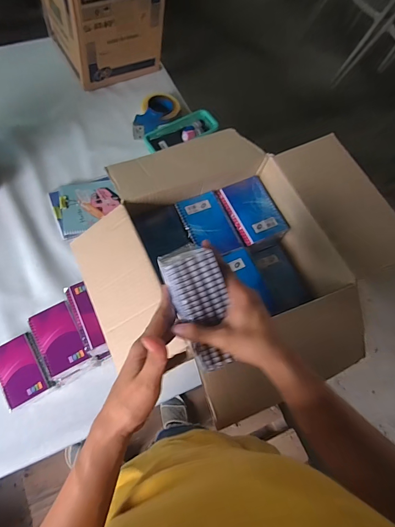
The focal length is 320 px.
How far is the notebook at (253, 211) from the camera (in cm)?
63.5
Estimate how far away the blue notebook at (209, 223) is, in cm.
61.7
